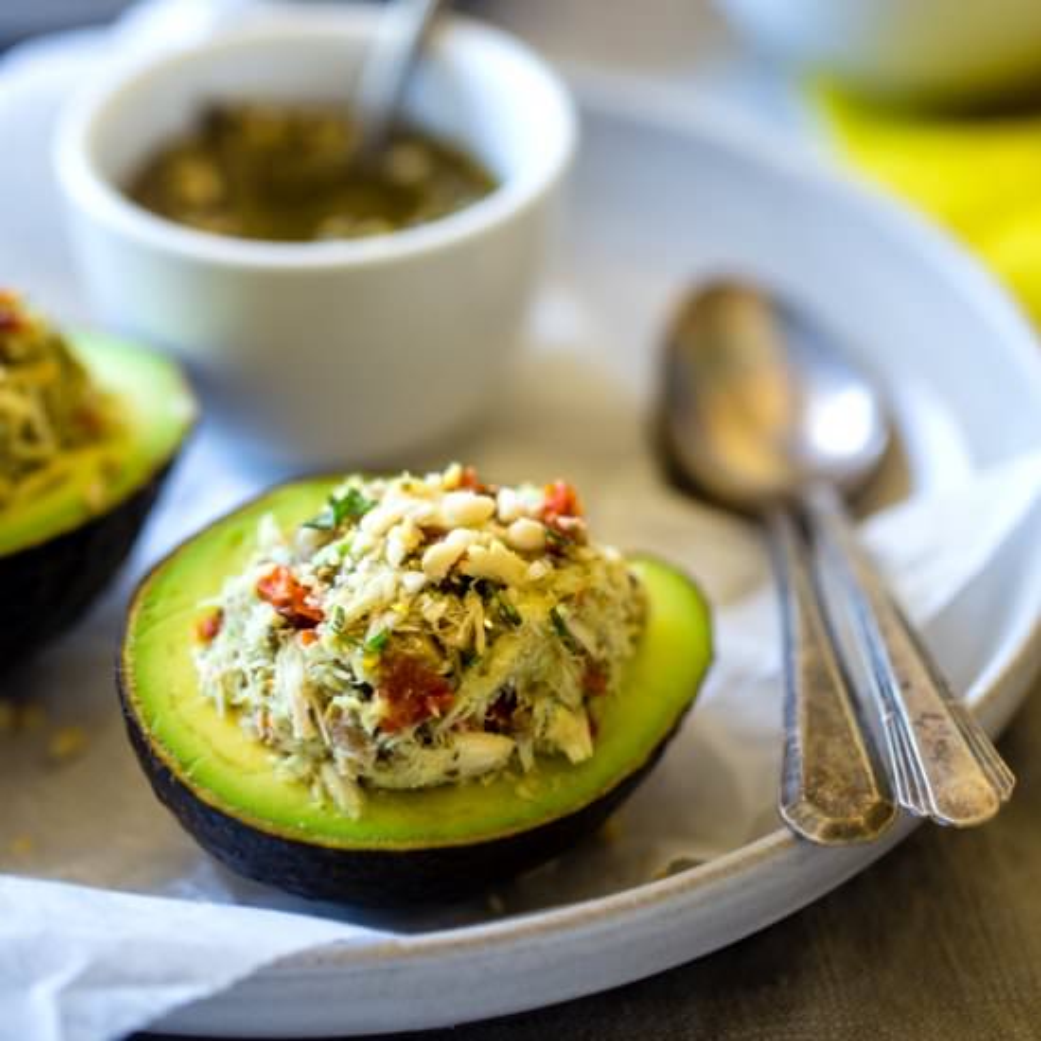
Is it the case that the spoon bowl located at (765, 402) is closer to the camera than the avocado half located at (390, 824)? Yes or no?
No.
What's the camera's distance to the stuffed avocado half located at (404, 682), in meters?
0.339 m.
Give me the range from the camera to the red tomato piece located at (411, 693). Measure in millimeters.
338 mm.
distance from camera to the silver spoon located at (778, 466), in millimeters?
481 mm.
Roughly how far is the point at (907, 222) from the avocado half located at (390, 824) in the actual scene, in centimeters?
24.0 cm.
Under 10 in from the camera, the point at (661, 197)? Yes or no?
No.
